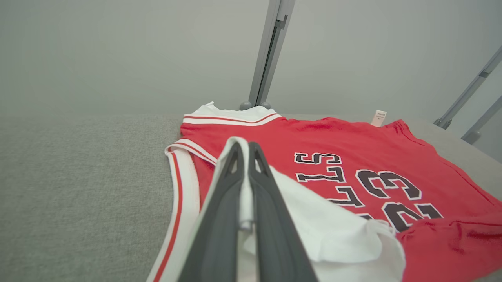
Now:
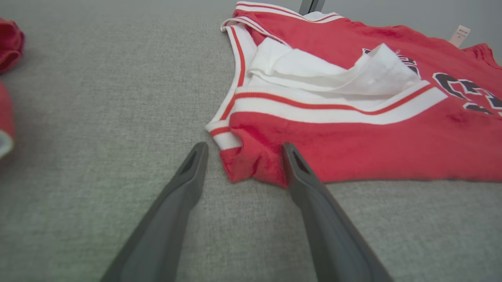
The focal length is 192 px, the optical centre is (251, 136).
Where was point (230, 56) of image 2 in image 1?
[169, 191]
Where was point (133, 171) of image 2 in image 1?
out of view
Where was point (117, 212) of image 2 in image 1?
out of view
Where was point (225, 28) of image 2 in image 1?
[167, 154]
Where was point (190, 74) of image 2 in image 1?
[125, 227]
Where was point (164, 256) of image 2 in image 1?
on the gripper
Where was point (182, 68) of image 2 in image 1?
[118, 219]
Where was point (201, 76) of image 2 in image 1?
[137, 227]
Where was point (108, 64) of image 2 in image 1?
[42, 224]
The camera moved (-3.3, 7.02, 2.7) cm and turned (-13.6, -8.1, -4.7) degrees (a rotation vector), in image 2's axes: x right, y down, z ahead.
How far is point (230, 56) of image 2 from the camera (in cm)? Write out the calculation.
Match in image 1: (169, 191)
Lens distortion: small
Without the rotation = (169, 191) rotated by (13.6, 8.1, 4.7) degrees = (200, 137)
Shift in y = 137 - 56 = 81 px
Pixels from centre = 137 - 136 = 1 px
Depth = (focal length * move down - pixels from centre * move ahead) / shift = (192 * 7.02 - 1 * 2.7) / 81 = (1347.84 - 2.7) / 81 = 1345.14 / 81 = 16.6 cm
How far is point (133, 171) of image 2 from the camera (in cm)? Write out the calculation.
Match in image 1: out of view, so can't triangulate
Estimated depth: about 9.1 cm
